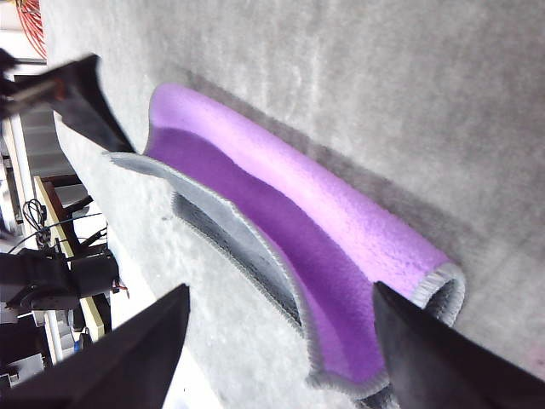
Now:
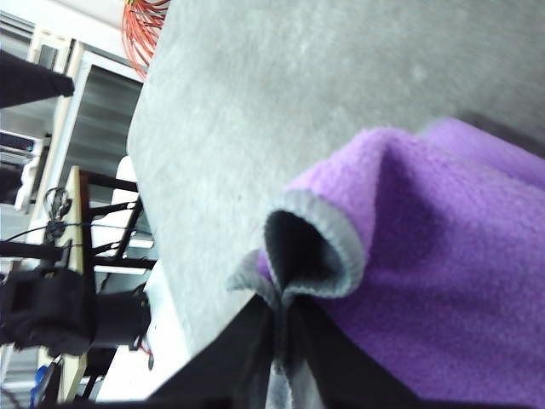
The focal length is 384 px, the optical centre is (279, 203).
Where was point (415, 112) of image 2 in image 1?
[170, 69]
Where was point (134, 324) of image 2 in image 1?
[107, 274]
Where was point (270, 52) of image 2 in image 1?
[105, 41]
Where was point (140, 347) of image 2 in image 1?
[119, 287]
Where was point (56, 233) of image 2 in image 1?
[44, 237]
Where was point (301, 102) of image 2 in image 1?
[129, 76]
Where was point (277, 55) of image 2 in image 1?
[108, 43]
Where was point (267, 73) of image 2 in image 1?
[109, 59]
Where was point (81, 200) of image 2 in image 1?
[52, 204]
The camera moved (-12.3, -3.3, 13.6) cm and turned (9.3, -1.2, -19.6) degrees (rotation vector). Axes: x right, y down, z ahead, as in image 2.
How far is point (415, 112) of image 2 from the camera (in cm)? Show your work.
Same point in image 1: (170, 69)
Lens distortion: small
Without the rotation = (170, 69) rotated by (-9.3, 1.2, 19.6) degrees = (222, 110)
Shift in x = 222 − 415 = -193 px
Pixels from centre = 222 − 279 = -57 px
Depth = (focal length × move right − pixels from centre × move ahead) / shift = (384 × (-12.3) − (-57) × 13.6) / (-193) = (-4723.2 − (-775.2)) / (-193) = -3948 / (-193) = 20.5 cm
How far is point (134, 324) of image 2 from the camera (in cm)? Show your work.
Same point in image 1: (107, 274)
Lens distortion: small
Without the rotation = (107, 274) rotated by (-9.3, 1.2, 19.6) degrees = (87, 276)
Shift in y = 276 − 324 = -48 px
Pixels from centre = 276 − 203 = 73 px
Depth = (focal length × move down − pixels from centre × move ahead) / shift = (384 × (-3.3) − 73 × 13.6) / (-48) = (-1267.2 − 992.8) / (-48) = -2260 / (-48) = 47.1 cm
